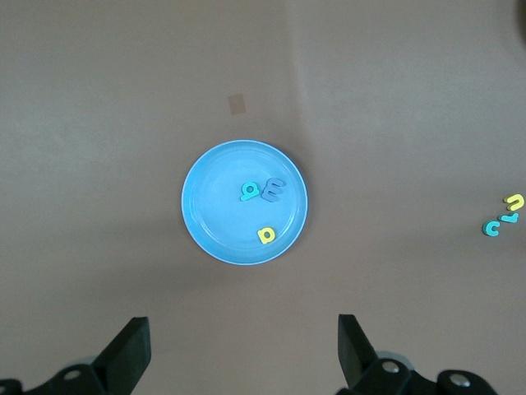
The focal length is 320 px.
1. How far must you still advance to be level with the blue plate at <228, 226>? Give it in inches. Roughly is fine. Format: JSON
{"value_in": 14}
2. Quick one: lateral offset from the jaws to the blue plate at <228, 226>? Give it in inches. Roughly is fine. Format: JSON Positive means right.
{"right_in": -2}
